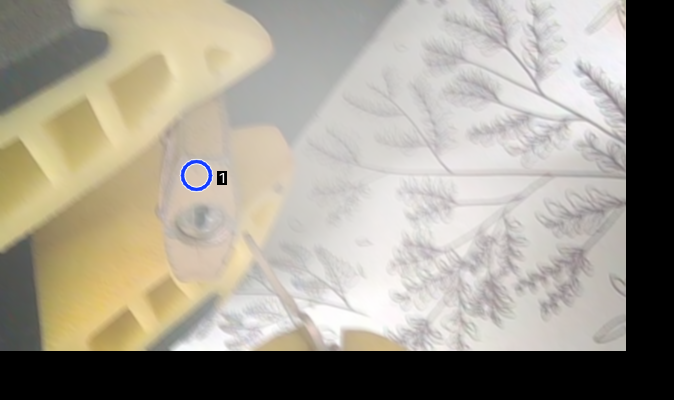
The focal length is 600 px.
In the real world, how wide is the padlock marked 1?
Close to 1.2 centimeters.

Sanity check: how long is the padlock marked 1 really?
It comes to about 3.1 centimeters.

